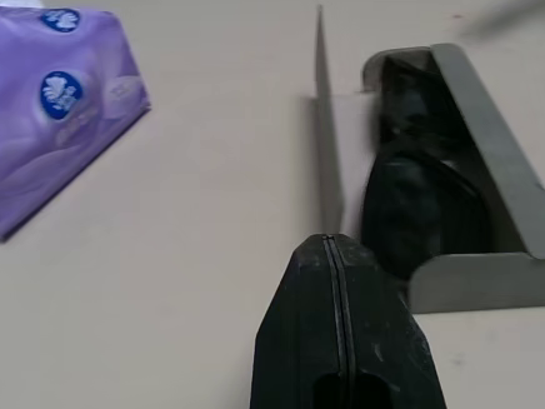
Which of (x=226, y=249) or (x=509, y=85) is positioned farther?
(x=509, y=85)

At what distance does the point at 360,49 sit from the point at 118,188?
0.181 m

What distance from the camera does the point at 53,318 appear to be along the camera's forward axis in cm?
19.3

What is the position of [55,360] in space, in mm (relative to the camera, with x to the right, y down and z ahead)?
(-78, 56, 178)

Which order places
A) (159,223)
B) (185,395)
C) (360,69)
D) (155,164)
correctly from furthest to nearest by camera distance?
(360,69) > (155,164) > (159,223) > (185,395)

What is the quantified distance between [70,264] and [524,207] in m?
0.181

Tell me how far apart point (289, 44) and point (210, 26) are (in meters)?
0.080

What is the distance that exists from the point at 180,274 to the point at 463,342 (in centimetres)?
10.9

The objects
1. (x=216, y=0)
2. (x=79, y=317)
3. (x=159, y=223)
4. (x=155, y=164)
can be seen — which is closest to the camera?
(x=79, y=317)

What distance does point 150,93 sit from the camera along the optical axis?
1.049 ft

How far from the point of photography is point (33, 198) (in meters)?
0.235

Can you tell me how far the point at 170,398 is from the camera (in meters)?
0.161

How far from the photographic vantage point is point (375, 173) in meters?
0.188

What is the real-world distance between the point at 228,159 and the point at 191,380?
0.121 meters

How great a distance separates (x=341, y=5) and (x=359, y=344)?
350 millimetres

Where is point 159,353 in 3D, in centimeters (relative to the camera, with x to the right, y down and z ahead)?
(-4.0, 5.2, 17.4)

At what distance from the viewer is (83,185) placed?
10.02 inches

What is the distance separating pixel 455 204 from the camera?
173 mm

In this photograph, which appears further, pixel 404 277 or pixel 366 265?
pixel 404 277

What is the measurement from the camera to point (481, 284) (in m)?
0.161

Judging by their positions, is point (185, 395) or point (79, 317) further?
point (79, 317)

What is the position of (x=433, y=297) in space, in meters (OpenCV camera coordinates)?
(0.054, 0.031, 0.166)

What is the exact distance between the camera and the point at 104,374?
17.1 centimetres
